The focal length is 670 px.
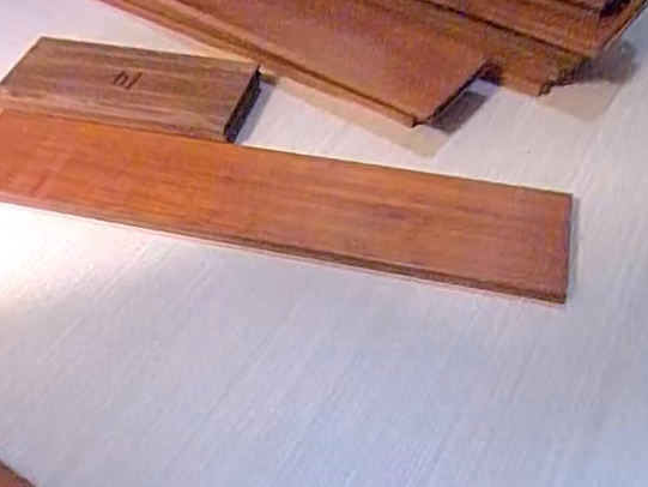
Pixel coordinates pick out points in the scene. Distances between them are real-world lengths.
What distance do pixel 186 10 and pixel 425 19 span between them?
1.091 feet

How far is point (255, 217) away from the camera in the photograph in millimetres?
700

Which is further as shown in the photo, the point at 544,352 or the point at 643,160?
the point at 643,160

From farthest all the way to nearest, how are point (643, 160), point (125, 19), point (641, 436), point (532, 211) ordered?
1. point (125, 19)
2. point (643, 160)
3. point (532, 211)
4. point (641, 436)

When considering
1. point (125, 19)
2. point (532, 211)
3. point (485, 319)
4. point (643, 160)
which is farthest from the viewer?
point (125, 19)

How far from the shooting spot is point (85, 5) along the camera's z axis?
1094 mm

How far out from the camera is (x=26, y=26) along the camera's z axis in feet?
3.711

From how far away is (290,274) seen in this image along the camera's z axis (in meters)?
0.656

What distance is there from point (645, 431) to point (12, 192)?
2.174 feet

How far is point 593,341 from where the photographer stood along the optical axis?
22.82 inches

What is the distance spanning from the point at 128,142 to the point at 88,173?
0.060 metres

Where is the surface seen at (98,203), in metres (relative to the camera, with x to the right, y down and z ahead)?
(-0.247, -0.044, 0.735)

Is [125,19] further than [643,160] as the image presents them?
Yes

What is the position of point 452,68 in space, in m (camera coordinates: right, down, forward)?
(0.168, -0.229, 0.886)

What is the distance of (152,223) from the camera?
71.1 centimetres

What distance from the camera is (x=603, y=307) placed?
1.983 ft

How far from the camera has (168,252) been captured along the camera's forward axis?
2.242 feet

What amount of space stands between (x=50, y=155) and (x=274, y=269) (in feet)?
1.061

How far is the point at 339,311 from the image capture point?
0.620 m

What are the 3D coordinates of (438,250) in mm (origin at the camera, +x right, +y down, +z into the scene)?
(111, 6, 653)

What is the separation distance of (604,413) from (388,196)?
292 mm

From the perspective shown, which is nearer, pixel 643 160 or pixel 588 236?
pixel 588 236

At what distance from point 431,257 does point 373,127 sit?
8.97 inches
